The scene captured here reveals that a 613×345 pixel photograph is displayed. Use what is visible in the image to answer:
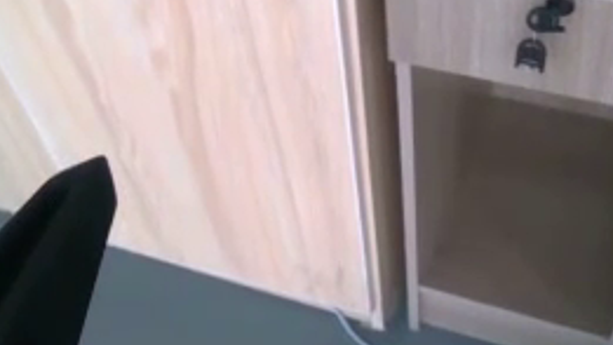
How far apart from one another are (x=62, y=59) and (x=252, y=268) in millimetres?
384

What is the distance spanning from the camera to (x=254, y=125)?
0.83m

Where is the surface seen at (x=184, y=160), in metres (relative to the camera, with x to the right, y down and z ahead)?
(-0.147, -0.012, 0.932)

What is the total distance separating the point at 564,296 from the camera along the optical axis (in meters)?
1.01

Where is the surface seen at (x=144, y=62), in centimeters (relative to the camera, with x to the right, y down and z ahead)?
(-17.0, -11.4, 82.0)

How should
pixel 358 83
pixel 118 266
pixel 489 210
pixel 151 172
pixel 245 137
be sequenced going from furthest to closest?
pixel 118 266
pixel 489 210
pixel 151 172
pixel 245 137
pixel 358 83

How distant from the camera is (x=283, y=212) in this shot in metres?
0.94

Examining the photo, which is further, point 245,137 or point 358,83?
point 245,137

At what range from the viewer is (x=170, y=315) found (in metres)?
1.21

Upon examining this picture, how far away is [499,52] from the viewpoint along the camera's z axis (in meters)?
0.66

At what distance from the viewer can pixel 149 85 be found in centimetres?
84.8

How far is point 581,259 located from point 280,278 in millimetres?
417

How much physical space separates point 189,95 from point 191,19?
0.357 feet

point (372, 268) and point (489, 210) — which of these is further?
point (489, 210)

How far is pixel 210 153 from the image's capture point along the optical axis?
2.958 feet

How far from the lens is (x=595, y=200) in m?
1.10

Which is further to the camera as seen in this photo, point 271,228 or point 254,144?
point 271,228

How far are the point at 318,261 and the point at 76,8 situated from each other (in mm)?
428

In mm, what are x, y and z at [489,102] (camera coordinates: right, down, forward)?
(290, -109, 1215)

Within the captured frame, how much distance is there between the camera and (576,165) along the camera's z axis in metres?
1.14

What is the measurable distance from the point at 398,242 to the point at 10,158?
0.55 m

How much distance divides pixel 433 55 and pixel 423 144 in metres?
0.19

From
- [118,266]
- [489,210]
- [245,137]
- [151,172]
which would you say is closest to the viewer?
[245,137]
